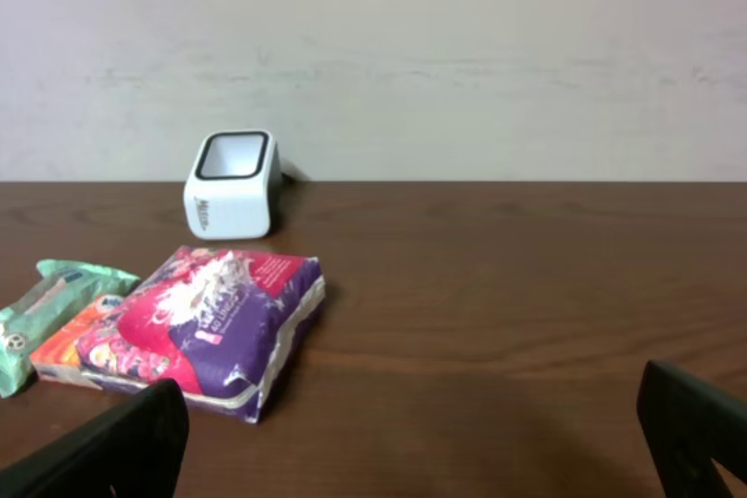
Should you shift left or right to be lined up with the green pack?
left
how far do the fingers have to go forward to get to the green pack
~18.4 cm
